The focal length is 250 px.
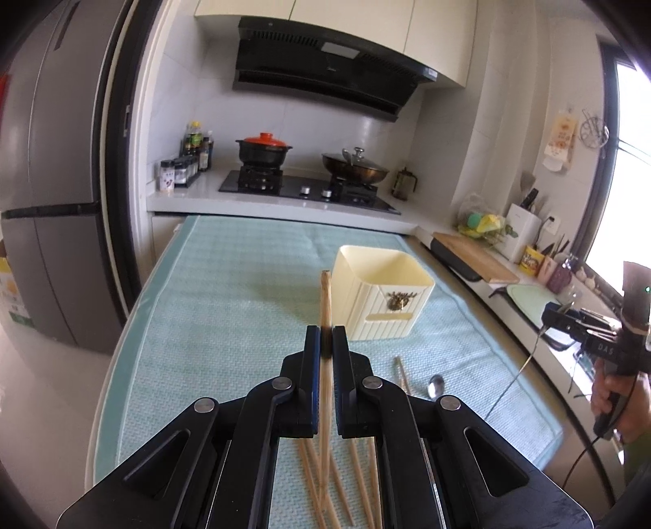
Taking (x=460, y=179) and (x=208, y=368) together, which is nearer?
(x=208, y=368)

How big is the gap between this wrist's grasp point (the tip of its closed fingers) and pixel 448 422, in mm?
85

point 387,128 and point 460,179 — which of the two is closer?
point 460,179

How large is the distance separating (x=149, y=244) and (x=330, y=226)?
0.659 meters

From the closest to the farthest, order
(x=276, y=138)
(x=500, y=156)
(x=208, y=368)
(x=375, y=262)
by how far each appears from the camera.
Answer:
1. (x=208, y=368)
2. (x=375, y=262)
3. (x=500, y=156)
4. (x=276, y=138)

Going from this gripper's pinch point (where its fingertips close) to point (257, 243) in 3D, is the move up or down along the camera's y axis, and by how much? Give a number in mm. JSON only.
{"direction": "up", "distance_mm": 105}

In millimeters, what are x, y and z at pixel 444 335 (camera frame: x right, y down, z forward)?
(269, 147, 496)

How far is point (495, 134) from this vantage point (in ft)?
2.945

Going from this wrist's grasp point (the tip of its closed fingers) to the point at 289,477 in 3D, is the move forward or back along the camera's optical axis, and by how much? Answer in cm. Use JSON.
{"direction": "forward", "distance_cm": 8.1}

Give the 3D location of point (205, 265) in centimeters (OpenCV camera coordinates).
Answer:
(-26.9, -1.0, 53.2)

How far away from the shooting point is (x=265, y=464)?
0.143 ft

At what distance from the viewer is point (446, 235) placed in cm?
87.5

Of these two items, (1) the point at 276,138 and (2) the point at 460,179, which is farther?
(1) the point at 276,138

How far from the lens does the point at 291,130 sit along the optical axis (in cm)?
118.1

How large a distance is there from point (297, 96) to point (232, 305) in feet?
3.616

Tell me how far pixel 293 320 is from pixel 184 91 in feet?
3.457

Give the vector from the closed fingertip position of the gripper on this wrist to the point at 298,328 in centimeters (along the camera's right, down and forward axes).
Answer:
(-4.4, 7.0, 30.6)

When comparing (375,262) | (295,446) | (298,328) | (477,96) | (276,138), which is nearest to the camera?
(295,446)

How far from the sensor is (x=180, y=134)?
0.874m

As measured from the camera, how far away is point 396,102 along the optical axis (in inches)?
42.14

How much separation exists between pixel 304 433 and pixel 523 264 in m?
1.223

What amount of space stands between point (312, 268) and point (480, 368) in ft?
1.491

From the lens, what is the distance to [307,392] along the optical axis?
0.074 meters

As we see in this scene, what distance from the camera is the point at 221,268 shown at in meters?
0.536

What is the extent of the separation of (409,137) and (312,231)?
3.372 feet

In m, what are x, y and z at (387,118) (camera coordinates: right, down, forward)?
(0.353, -0.831, 1.171)

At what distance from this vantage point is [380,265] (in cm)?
50.4
